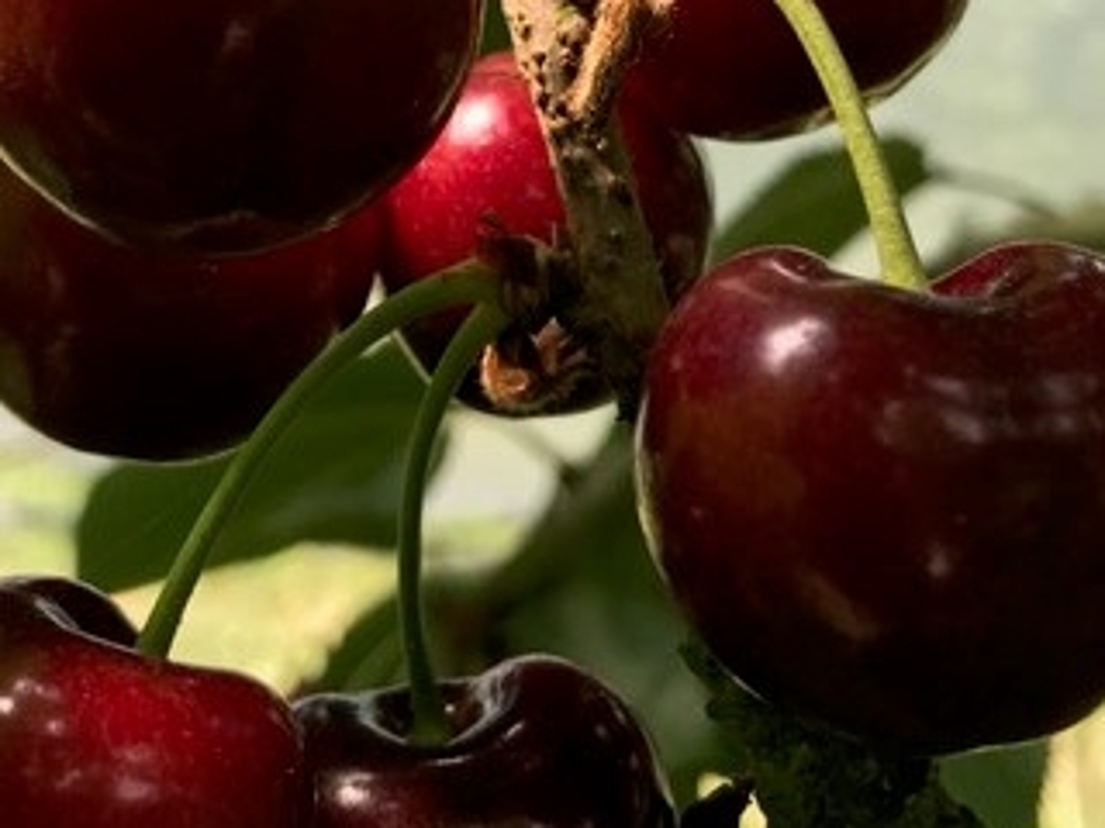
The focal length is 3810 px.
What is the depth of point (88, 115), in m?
0.186
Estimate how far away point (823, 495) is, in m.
0.177
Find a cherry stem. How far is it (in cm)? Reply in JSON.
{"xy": [416, 515], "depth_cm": 21.1}
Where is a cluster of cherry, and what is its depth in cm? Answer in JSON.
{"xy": [357, 167], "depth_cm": 19.2}
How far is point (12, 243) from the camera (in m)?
0.215
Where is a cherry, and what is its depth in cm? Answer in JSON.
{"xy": [927, 484], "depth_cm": 17.5}
